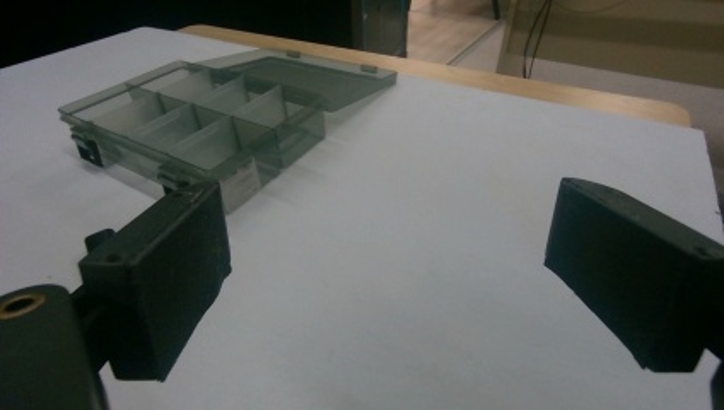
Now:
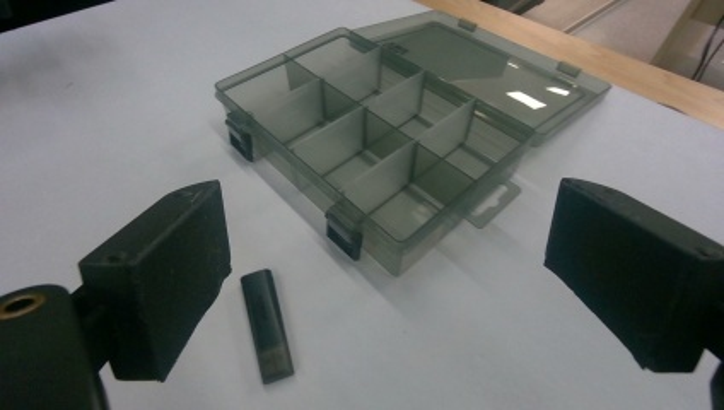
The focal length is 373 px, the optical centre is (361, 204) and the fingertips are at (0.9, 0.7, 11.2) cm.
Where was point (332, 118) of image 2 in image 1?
[164, 114]
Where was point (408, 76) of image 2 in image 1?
[231, 80]
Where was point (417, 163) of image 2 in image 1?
[239, 134]
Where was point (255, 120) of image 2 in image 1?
[95, 125]
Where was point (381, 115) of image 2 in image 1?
[205, 106]
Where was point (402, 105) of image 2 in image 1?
[230, 102]
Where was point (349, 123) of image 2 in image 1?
[179, 115]
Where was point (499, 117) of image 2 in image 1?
[304, 98]
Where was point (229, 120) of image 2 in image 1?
[74, 133]
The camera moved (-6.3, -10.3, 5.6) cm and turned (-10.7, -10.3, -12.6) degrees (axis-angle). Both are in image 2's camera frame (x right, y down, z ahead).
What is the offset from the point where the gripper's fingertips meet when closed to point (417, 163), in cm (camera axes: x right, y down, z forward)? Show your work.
Match in image 1: (239, 134)
Lens distortion: small
With the camera's turn undone = (239, 134) rotated by (10.7, 10.3, 12.6) degrees = (331, 44)
Disparity in y = 44 - 163 = -119 px
Pixels from centre = 44 - 204 = -160 px
Depth = (focal length × move down - pixels from centre × move ahead) / disparity = (373 × (-10.3) - (-160) × 5.6) / (-119) = (-3841.9 - (-896)) / (-119) = -2945.9 / (-119) = 24.8 cm
Right of the camera = (x - centre x) × depth / focal length = (417 - 361) × 24.8 / 373 = 3.7 cm
Down from the camera = (y - centre y) × depth / focal length = (163 - 204) × 24.8 / 373 = -2.7 cm
Offset = (right, down, depth) - fingertips = (3.7, -2.7, 24.8) - (0.9, 0.7, 11.2) = (2.8, -3.4, 13.6) cm
Between the fingers? no
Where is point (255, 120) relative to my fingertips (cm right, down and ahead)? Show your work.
Match in image 1: (95, 125)
Lens distortion: small
With the camera's turn undone = (95, 125) rotated by (10.7, 10.3, 12.6) degrees = (200, 12)
Disparity in y = 12 - 120 = -108 px
Pixels from centre = 12 - 204 = -192 px
Depth = (focal length × move down - pixels from centre × move ahead) / disparity = (373 × (-10.3) - (-192) × 5.6) / (-108) = (-3841.9 - (-1075.2)) / (-108) = -2766.7 / (-108) = 25.6 cm
Right of the camera = (x - centre x) × depth / focal length = (255 - 361) × 25.6 / 373 = -7.3 cm
Down from the camera = (y - centre y) × depth / focal length = (120 - 204) × 25.6 / 373 = -5.8 cm
Offset = (right, down, depth) - fingertips = (-7.3, -5.8, 25.6) - (0.9, 0.7, 11.2) = (-8.2, -6.5, 14.4) cm
Between the fingers? no
